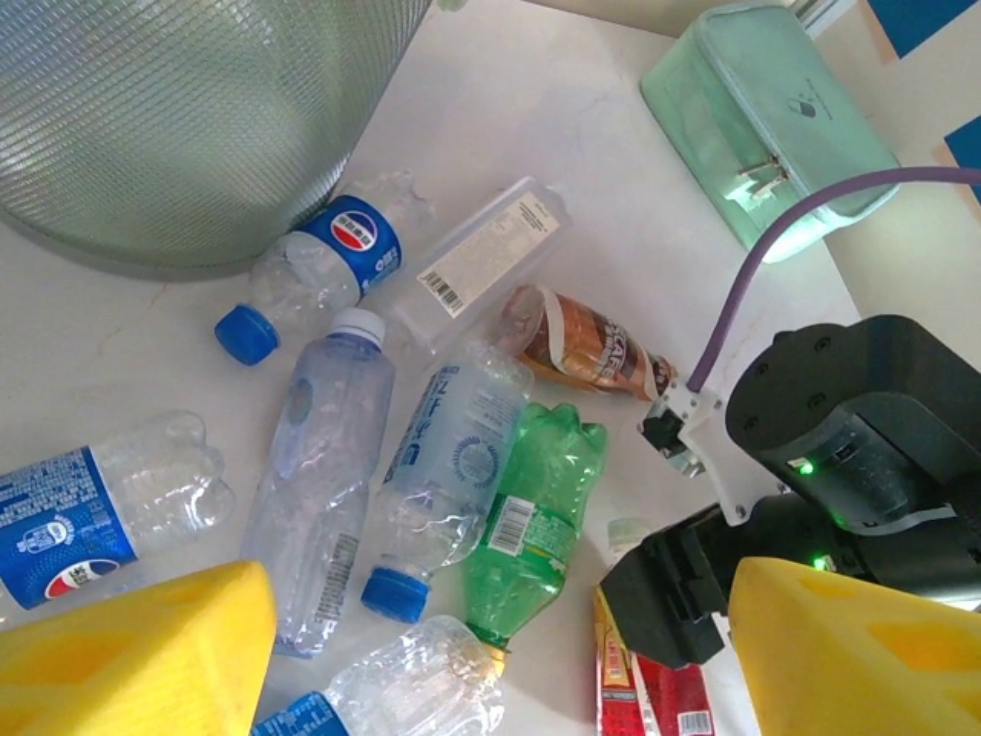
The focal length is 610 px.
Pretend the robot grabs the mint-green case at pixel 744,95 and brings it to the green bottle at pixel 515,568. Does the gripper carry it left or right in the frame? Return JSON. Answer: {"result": "left"}
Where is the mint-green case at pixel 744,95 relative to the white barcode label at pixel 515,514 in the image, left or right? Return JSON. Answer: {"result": "right"}
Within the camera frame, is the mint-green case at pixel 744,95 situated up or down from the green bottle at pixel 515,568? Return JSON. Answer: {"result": "up"}
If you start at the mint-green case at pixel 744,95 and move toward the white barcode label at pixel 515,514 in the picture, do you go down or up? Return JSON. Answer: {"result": "down"}
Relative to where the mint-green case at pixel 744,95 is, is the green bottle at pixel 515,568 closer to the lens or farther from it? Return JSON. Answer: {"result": "closer"}
